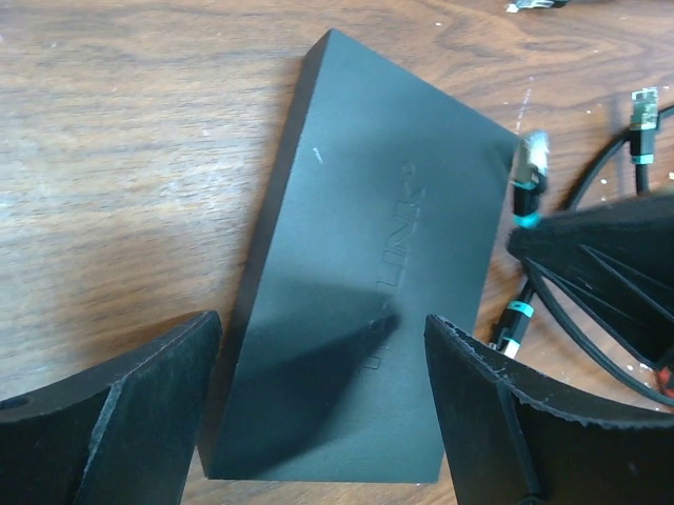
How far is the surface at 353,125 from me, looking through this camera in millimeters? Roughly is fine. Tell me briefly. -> Estimated at 149 millimetres.
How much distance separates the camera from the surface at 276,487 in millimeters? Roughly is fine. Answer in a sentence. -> It's roughly 168 millimetres from the lens.
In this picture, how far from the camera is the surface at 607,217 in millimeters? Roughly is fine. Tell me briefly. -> Looks like 164 millimetres.
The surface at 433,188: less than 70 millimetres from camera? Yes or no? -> no
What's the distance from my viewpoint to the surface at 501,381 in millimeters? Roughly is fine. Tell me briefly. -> About 86 millimetres from the camera.
